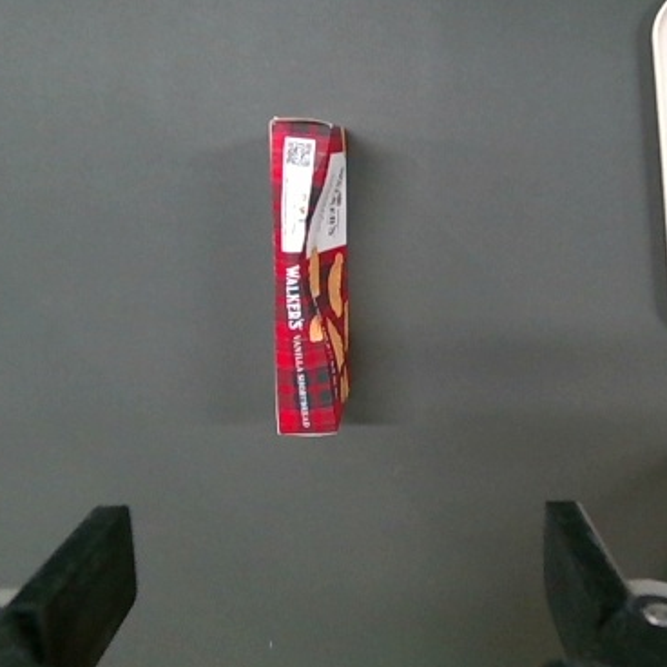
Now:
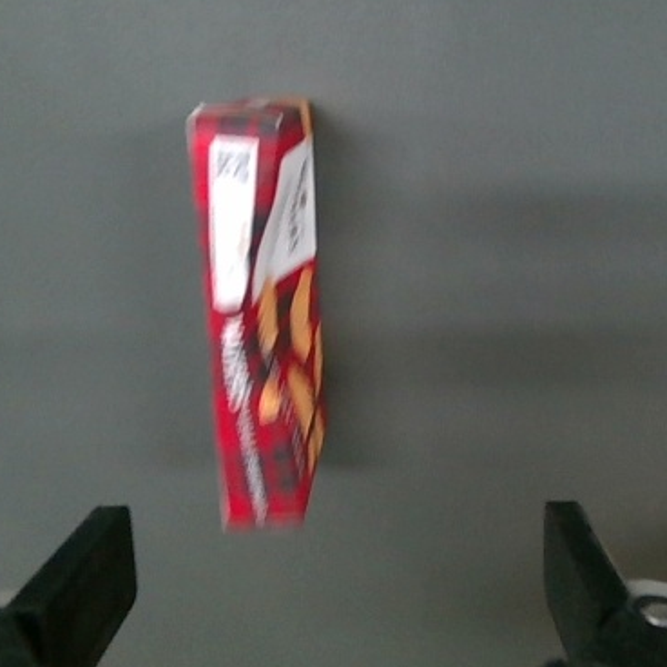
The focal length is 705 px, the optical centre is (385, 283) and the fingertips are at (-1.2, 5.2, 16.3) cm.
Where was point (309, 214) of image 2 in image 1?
[342, 212]
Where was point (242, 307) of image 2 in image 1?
[300, 257]
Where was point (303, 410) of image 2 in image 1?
[337, 353]
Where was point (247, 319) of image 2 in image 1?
[302, 267]
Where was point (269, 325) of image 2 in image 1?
[315, 281]
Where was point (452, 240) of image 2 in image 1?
[450, 235]
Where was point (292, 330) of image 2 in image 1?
[329, 294]
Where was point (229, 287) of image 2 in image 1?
[291, 241]
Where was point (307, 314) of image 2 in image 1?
[339, 287]
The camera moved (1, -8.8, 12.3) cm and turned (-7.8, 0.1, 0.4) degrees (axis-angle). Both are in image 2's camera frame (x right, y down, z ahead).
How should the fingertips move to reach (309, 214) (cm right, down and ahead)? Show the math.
In image 1: (342, 212)
Lens distortion: small
Corrected for the turn = (342, 212) rotated by (7.8, -0.1, -0.4) degrees = (339, 113)
Parallax in y = 113 − 214 = -101 px
Pixels from centre = 113 − 283 = -170 px
Depth = (focal length × move down − pixels from centre × move ahead) ÷ parallax = (705 × (-8.8) − (-170) × 12.3) ÷ (-101) = (-6204 − (-2091)) ÷ (-101) = -4113 ÷ (-101) = 40.7 cm
Right of the camera = (x − centre x) × depth ÷ focal length = (309 − 385) × 40.7 ÷ 705 = -4.4 cm
Down from the camera = (y − centre y) × depth ÷ focal length = (214 − 283) × 40.7 ÷ 705 = -4.0 cm
Offset = (right, down, depth) − fingertips = (-4.4, -4.0, 40.7) − (-1.2, 5.2, 16.3) = (-3.2, -9.2, 24.4) cm
Would closing now pinch that exact spot? no
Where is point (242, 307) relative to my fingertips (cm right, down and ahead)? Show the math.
In image 1: (300, 257)
Lens distortion: small
Corrected for the turn = (300, 257) rotated by (7.8, -0.1, -0.4) degrees = (297, 160)
Parallax in y = 160 − 307 = -147 px
Pixels from centre = 160 − 283 = -123 px
Depth = (focal length × move down − pixels from centre × move ahead) ÷ parallax = (705 × (-8.8) − (-123) × 12.3) ÷ (-147) = (-6204 − (-1512.9)) ÷ (-147) = -4691.1 ÷ (-147) = 31.9 cm
Right of the camera = (x − centre x) × depth ÷ focal length = (242 − 385) × 31.9 ÷ 705 = -6.5 cm
Down from the camera = (y − centre y) × depth ÷ focal length = (307 − 283) × 31.9 ÷ 705 = 1.1 cm
Offset = (right, down, depth) − fingertips = (-6.5, 1.1, 31.9) − (-1.2, 5.2, 16.3) = (-5.3, -4.1, 15.6) cm
Would closing now pinch that exact spot? no
